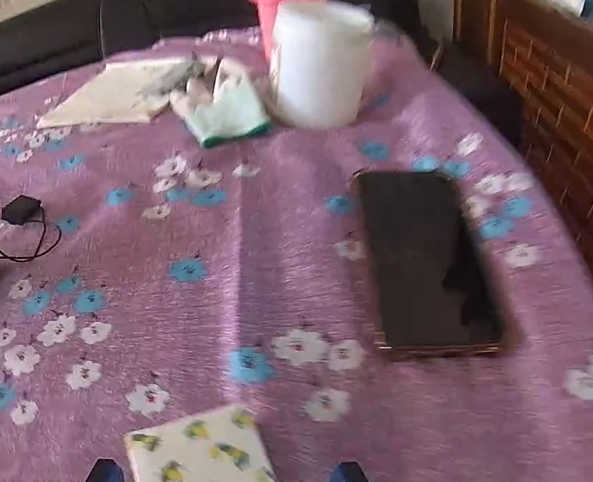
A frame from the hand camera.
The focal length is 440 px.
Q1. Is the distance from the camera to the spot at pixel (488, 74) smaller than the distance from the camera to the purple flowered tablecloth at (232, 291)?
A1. No.

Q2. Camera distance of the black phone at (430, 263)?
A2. 25.3 cm.

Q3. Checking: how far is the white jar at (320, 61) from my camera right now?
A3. 36.1 cm.

